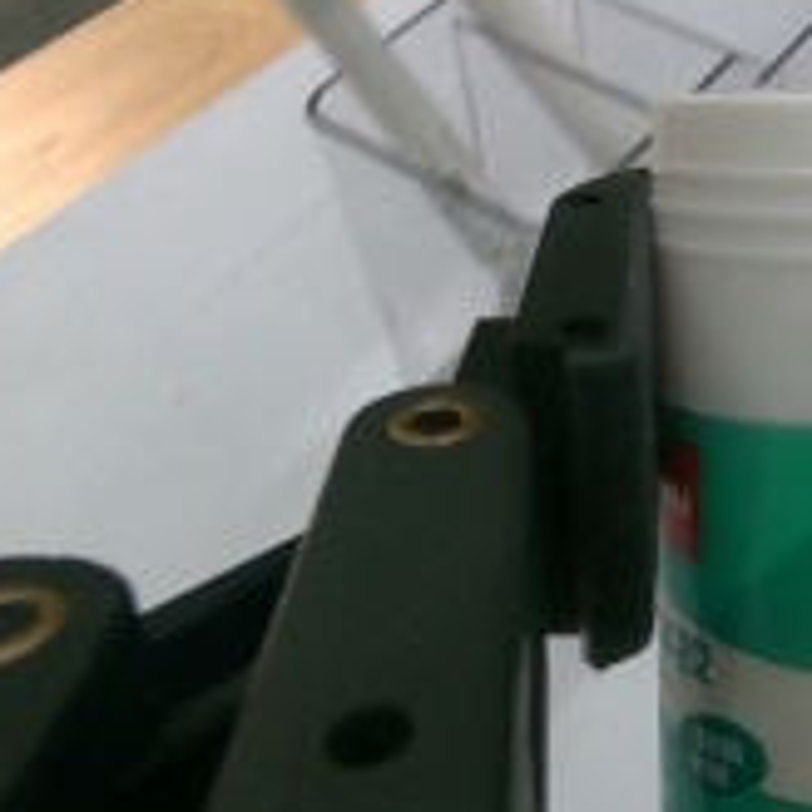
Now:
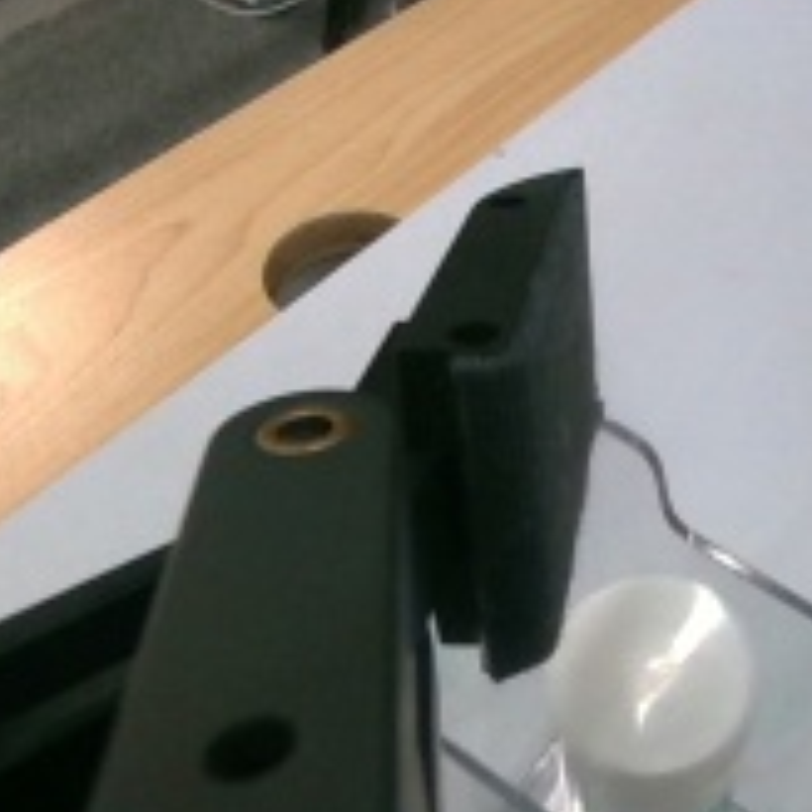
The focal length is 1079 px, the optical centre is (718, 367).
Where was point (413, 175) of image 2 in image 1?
out of view
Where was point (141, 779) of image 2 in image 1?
on the gripper
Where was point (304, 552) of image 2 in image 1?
on the gripper
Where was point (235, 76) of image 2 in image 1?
out of view
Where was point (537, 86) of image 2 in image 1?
out of view
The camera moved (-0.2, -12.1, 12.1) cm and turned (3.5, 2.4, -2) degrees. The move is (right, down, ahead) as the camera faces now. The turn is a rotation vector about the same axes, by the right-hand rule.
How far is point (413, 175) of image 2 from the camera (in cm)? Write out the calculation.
In image 1: out of view, so can't triangulate
Estimated depth ≈ 36.1 cm
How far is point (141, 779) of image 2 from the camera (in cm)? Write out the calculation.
In image 1: it moves with the camera, so can't triangulate
Estimated depth ≈ 5.1 cm
